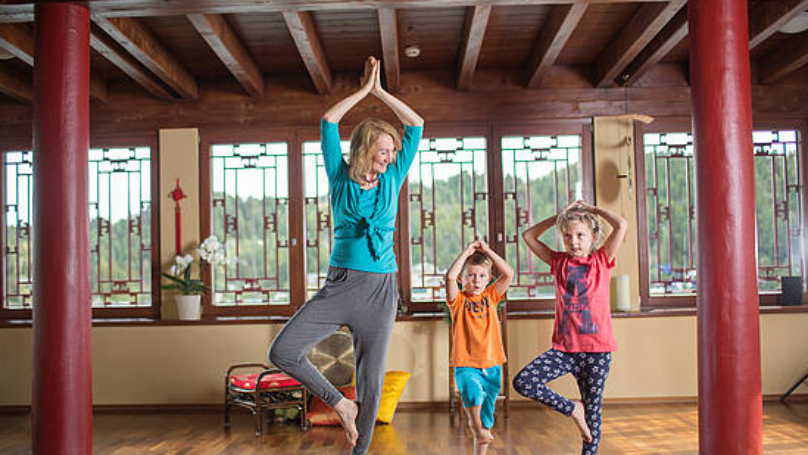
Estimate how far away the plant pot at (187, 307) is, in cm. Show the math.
Edges: (188, 294), (188, 321)
Actual size ≈ 22.6 cm
Size in the image = 321 - 294 = 27 px
Focal length ≈ 720 px
Depth = focal length × actual size / size in the image = 720 × 22.6 / 27 = 602.7 cm
